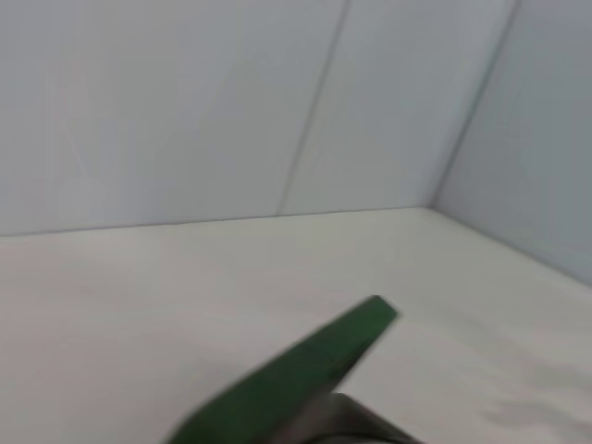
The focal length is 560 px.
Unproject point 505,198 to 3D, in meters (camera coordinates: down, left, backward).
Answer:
(-0.039, -0.319, -0.840)

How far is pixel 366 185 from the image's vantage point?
28.39 inches

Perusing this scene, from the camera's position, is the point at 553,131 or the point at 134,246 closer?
the point at 134,246

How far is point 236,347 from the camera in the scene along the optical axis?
1.134 ft

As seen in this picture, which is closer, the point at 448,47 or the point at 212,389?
the point at 212,389

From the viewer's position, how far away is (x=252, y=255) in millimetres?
484

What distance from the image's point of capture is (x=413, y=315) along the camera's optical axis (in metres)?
0.479

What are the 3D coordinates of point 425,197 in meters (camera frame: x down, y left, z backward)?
(-0.042, -0.210, -0.870)

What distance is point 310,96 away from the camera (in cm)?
55.6

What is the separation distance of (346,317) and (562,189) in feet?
2.144

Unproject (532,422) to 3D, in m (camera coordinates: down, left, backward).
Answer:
(0.132, -0.162, -0.380)

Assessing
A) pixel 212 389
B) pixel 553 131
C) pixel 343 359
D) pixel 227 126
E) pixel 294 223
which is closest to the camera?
pixel 343 359

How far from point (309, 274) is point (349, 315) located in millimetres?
236

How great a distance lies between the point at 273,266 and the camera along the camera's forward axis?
477 millimetres

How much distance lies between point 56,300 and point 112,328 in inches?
1.54

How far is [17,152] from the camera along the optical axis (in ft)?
1.179

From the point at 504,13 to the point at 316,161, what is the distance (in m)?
0.389

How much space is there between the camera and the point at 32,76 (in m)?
0.347

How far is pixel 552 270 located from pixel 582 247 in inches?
2.13

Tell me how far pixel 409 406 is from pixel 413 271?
25.1 centimetres

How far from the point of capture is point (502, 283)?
647mm

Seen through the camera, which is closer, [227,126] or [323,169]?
[227,126]

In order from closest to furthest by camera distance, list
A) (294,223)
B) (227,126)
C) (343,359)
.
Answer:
(343,359) → (227,126) → (294,223)
